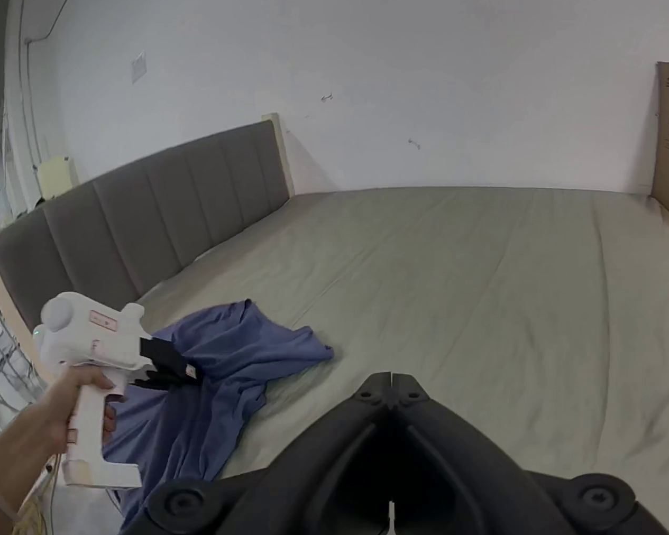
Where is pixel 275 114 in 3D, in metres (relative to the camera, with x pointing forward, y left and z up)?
(1.204, 0.278, 0.658)

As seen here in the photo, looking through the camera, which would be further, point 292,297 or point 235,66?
point 235,66

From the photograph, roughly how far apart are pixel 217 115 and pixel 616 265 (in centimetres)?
170.0

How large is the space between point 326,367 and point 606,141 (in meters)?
1.09

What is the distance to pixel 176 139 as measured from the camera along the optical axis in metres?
1.60

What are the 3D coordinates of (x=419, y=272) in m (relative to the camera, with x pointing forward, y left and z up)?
(0.571, -0.165, -0.011)

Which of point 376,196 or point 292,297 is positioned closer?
point 292,297

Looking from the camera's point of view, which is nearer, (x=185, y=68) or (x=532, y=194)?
(x=532, y=194)

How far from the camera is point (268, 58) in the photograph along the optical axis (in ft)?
3.56

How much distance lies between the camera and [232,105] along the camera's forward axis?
129.4cm

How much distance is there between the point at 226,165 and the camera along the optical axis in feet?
3.26

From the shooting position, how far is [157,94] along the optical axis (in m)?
1.50

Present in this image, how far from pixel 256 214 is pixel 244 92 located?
0.62 metres

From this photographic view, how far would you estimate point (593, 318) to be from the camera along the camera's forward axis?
0.34 meters

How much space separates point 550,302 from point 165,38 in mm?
2133

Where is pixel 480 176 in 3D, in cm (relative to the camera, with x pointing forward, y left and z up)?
(95.3, -51.7, 32.6)

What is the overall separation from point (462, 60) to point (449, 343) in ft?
3.00

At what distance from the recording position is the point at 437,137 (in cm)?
95.9

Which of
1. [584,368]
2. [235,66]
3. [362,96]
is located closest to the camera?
[584,368]

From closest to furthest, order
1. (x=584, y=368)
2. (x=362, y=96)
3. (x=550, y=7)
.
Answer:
(x=584, y=368) < (x=550, y=7) < (x=362, y=96)

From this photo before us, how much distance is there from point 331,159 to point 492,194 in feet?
2.18

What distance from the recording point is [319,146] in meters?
1.20

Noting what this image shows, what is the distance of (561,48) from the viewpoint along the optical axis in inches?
22.96
